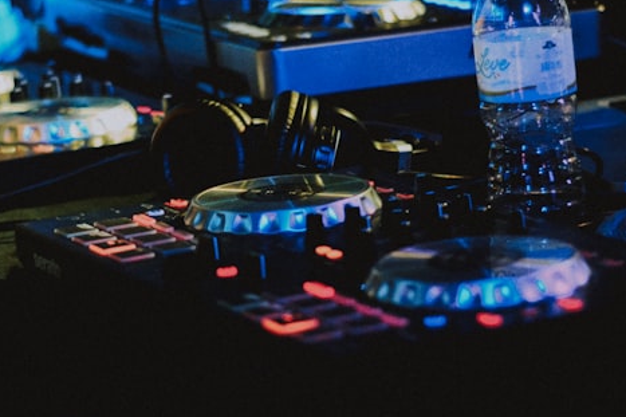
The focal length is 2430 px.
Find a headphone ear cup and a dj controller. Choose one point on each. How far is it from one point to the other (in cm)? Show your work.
Headphone ear cup: at (205, 146), depth: about 188.7 cm
Dj controller: at (333, 258), depth: about 158.8 cm
Gap across the image: about 11.3 cm
Depth gap = 188.7 - 158.8 = 29.9 cm
Distance = sqrt(gap across the image^2 + depth gap^2) = sqrt(11.3^2 + 29.9^2) = 32.0 cm
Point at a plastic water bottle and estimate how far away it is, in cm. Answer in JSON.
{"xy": [526, 82], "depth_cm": 187.0}
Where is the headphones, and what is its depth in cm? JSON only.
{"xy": [263, 142], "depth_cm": 184.9}
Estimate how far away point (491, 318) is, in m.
1.45
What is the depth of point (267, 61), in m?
2.12
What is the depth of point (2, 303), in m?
1.81
